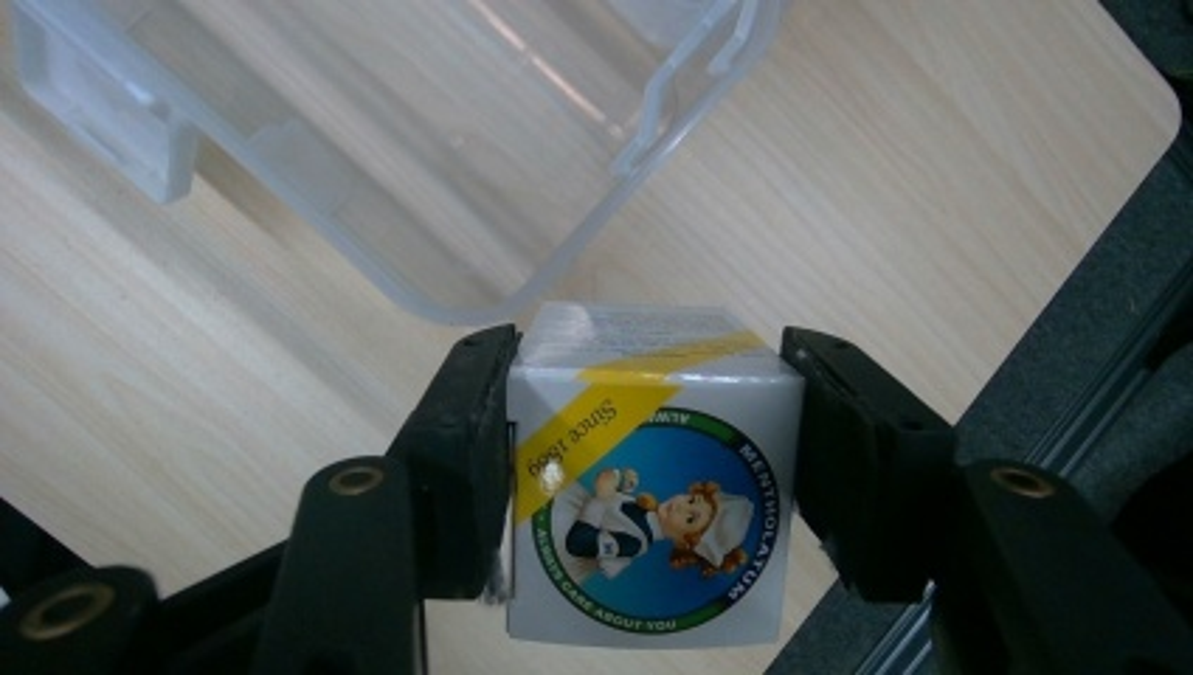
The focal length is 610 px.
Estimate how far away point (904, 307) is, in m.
0.348
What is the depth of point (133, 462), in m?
0.277
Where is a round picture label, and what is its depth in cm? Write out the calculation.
Position in the image: (656, 532)
Opposite edges: (575, 606), (760, 454)
Span in pixels = √((760 − 575)² + (606 − 454)²) = 239 px
True span ≈ 3.4 cm
Depth = focal length × true span / span in pixels = 610 × 3.4 / 239 = 8.7 cm
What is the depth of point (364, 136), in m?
0.297
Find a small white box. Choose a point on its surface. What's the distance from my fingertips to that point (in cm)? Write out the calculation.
Where the fingertips would meet: at (643, 372), depth ≈ 11.2 cm
Small white box: at (656, 400), depth ≈ 8.2 cm
Forward = object depth − fingertip depth = 8.2 − 11.2 = -3.0 cm
Right of the fingertips ≈ -0.1 cm
Down from the fingertips ≈ 0.2 cm
Total distance = √(forward² + right² + down²) = √((-3.0)² + (-0.1)² + 0.2²) = 3.0 cm
